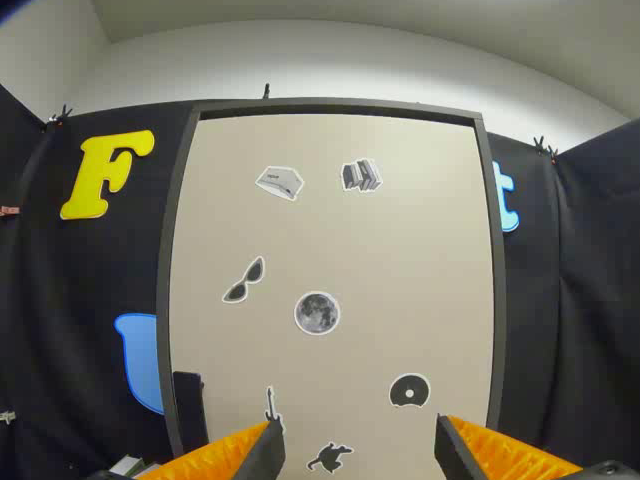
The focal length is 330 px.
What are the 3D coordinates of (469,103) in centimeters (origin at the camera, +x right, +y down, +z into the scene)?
(49.6, -57.0, 97.4)

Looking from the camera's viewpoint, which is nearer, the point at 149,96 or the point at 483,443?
the point at 483,443

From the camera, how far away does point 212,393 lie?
225 millimetres

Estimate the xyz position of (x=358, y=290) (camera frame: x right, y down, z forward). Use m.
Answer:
(0.030, 0.045, 0.251)

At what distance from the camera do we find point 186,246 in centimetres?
26.2

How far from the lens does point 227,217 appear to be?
268 mm

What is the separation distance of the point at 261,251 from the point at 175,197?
4.06 inches

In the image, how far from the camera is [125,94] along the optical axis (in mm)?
864

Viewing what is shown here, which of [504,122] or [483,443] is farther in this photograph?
[504,122]

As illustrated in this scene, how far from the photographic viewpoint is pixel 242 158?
11.20 inches

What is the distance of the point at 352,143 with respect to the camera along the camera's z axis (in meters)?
0.29

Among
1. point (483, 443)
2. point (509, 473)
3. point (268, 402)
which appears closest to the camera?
point (509, 473)

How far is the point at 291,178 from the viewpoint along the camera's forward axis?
0.911ft

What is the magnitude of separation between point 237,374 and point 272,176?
7.43 inches

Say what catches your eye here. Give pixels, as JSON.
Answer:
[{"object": "closed cabinet door", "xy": [330, 339]}]

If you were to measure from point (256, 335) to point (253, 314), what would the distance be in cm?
1.9

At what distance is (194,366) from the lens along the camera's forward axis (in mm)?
232
